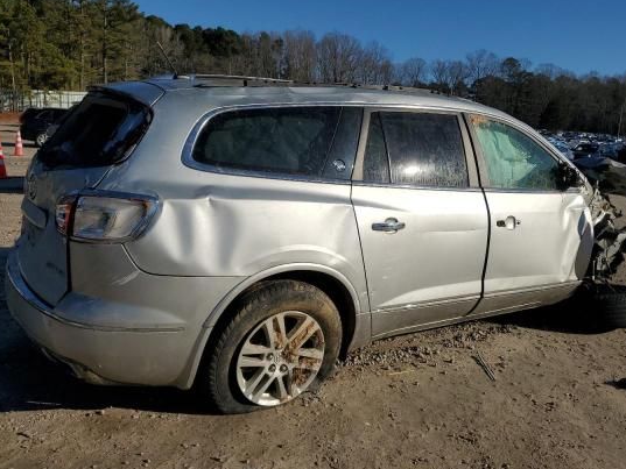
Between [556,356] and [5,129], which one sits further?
[5,129]

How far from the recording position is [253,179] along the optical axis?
3064 mm

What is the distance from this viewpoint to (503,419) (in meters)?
3.43

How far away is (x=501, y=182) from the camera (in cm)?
410

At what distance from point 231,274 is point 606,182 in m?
4.11

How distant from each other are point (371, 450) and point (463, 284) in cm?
133

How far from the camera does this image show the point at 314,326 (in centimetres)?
333

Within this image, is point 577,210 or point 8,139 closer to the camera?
point 577,210

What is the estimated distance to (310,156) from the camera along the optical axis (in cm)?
331

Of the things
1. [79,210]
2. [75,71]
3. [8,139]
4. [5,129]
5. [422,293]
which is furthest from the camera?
[75,71]

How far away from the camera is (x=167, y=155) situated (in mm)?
2928

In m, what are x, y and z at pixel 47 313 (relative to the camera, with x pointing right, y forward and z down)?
(-1.25, 2.91, 0.37)

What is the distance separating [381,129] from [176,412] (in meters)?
1.96

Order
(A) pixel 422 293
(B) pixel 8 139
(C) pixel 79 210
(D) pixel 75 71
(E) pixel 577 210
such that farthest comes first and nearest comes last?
(D) pixel 75 71, (B) pixel 8 139, (E) pixel 577 210, (A) pixel 422 293, (C) pixel 79 210

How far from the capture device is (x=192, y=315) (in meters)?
2.92

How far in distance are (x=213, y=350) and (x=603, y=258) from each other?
351 cm

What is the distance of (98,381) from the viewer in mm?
2960

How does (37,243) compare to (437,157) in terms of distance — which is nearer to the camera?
(37,243)

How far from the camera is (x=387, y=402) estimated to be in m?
3.55

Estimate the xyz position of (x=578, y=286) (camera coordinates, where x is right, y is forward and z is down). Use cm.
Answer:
(210, 480, 41)

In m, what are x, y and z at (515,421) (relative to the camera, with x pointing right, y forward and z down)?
(1.13, 3.40, 1.05)

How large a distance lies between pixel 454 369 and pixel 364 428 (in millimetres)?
1053

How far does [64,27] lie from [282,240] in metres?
68.5
